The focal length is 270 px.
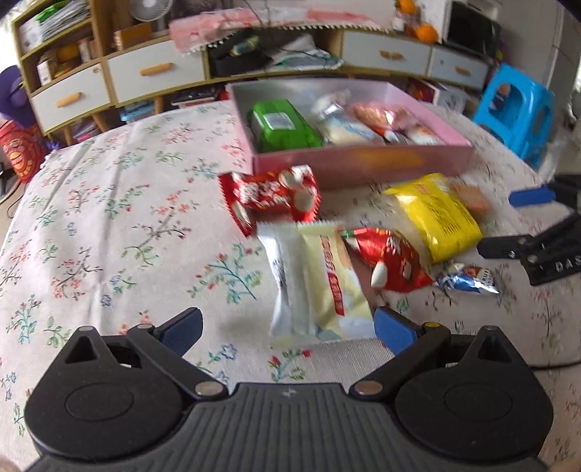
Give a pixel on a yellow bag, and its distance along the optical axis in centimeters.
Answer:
[436,218], 19.1 centimeters

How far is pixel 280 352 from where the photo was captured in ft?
0.486

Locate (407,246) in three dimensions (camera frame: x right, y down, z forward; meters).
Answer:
(0.079, 0.000, 0.166)

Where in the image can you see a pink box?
(363,165)

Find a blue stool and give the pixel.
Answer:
[516, 105]

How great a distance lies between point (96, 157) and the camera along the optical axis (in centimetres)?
28.5

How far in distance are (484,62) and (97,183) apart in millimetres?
1754

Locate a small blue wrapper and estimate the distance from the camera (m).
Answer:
[465,281], 0.159 m

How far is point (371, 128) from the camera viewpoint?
0.292 meters

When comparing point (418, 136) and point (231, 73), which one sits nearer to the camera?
point (418, 136)

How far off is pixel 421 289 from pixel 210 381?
0.531 ft

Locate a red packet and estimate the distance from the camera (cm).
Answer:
[271,196], 18.7 cm

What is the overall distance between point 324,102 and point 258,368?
272mm

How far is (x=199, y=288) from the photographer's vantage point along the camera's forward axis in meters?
0.173

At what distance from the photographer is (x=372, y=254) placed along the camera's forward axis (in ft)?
0.548

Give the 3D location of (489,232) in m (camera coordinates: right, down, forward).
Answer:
(0.200, -0.014, 0.213)

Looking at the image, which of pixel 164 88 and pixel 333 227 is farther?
pixel 164 88

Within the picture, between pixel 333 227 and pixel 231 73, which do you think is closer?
pixel 333 227

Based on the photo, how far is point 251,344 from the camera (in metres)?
0.151

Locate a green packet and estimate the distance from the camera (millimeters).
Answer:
(281, 127), 222 millimeters

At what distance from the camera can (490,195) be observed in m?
0.252

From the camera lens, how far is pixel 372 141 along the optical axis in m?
0.215

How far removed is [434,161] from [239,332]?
9.63 inches
